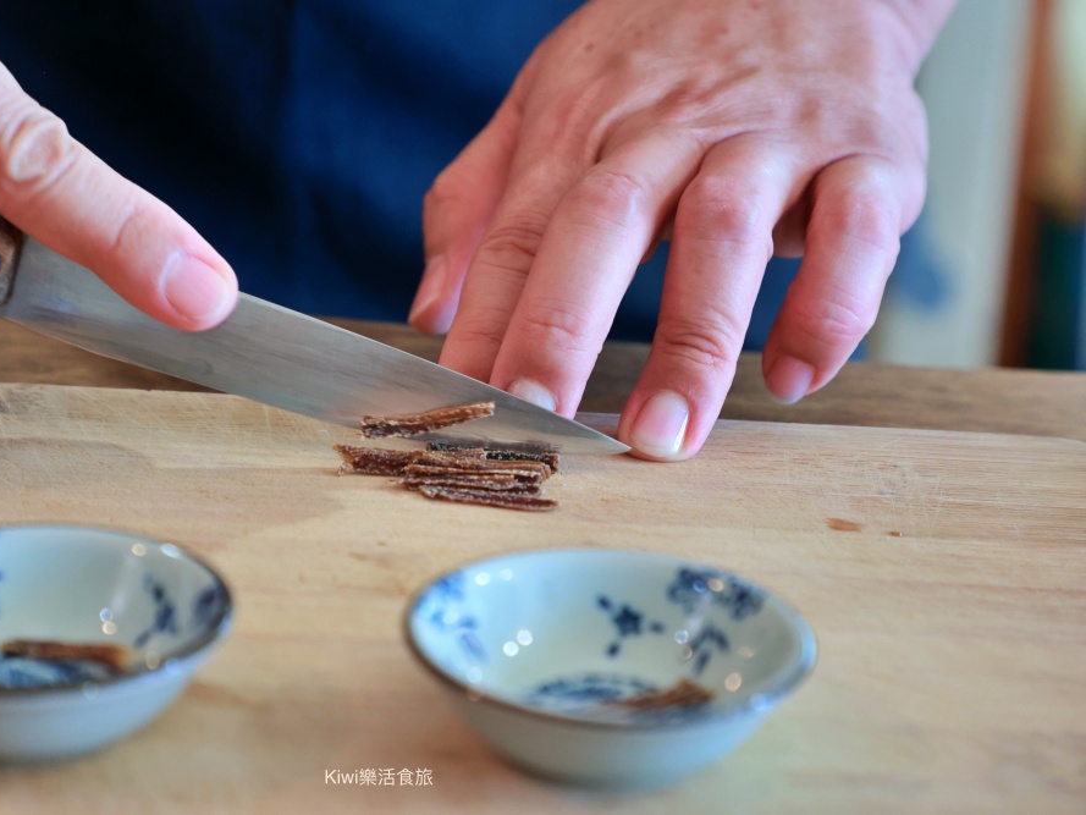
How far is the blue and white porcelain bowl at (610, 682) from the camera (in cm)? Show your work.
Endpoints: (405, 633), (814, 667)
Real size ≈ 7.0 cm
Apparent size = √((814 - 405)² + (667 - 633)²) = 410 px
Focal length ≈ 2680 px
Distance from the camera = focal length · real size / apparent size = 2680 · 7.0 / 410 = 45.8 cm
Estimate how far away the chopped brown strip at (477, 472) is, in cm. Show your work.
Endpoints: (404, 475), (553, 473)
Real size ≈ 3.0 cm
Apparent size = √((553 - 404)² + (475 - 473)²) = 149 px
Distance from the camera = focal length · real size / apparent size = 2680 · 3.0 / 149 = 54.0 cm
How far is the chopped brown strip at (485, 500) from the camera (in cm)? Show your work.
Endpoints: (415, 489), (555, 506)
Real size ≈ 2.8 cm
Apparent size = √((555 - 415)² + (506 - 489)²) = 141 px
Distance from the camera = focal length · real size / apparent size = 2680 · 2.8 / 141 = 53.2 cm
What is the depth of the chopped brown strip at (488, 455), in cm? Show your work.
Endpoints: (429, 443), (558, 466)
Real size ≈ 2.7 cm
Apparent size = √((558 - 429)² + (466 - 443)²) = 131 px
Distance from the camera = focal length · real size / apparent size = 2680 · 2.7 / 131 = 55.2 cm
